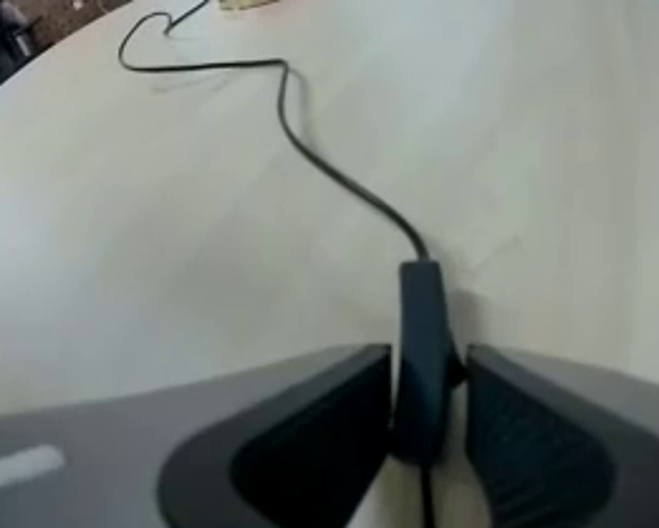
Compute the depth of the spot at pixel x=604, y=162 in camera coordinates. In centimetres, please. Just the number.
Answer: 14.1
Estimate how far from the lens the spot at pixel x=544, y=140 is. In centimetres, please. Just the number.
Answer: 16.0
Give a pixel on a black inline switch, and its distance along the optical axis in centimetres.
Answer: x=417, y=339, 11.7 centimetres
